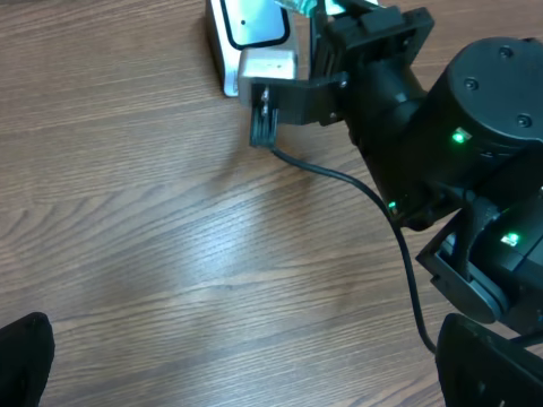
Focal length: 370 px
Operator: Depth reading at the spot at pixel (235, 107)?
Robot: roughly 45.3 centimetres
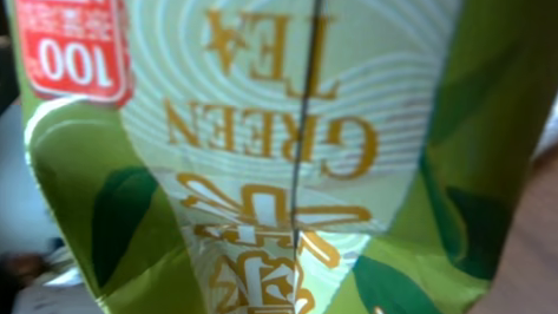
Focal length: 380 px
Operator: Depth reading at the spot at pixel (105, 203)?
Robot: roughly 5.9 centimetres
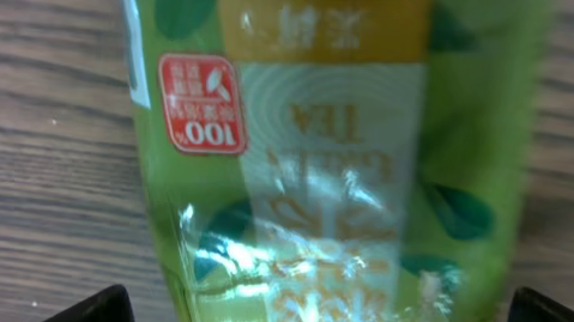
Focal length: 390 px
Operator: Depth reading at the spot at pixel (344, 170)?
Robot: roughly 6.6 centimetres
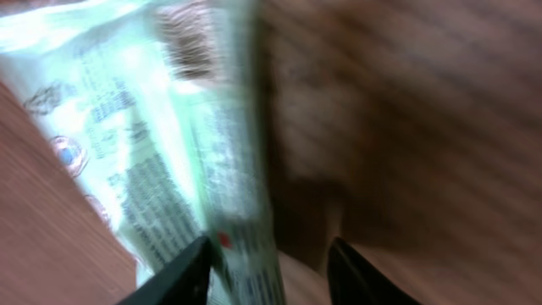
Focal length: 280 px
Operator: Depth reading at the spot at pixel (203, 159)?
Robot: roughly 9.8 centimetres
